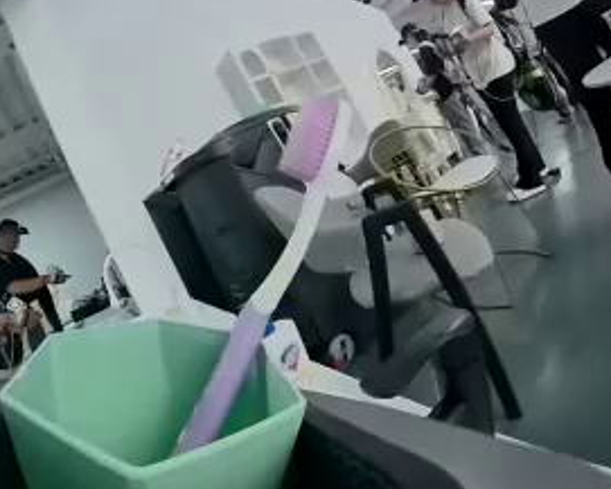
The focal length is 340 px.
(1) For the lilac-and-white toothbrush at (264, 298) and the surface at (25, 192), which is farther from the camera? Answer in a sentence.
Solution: Between the lilac-and-white toothbrush at (264, 298) and the surface at (25, 192), the greater distance from the camera belongs to the surface at (25, 192).
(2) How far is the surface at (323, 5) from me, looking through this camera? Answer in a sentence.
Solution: The surface at (323, 5) appears at a camera distance of 348.6 cm.
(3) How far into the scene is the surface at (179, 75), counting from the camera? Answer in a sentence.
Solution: Looking through the camera, the surface at (179, 75) is about 242.2 cm away.
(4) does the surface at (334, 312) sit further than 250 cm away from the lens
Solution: nope
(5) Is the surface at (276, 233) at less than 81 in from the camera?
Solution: yep
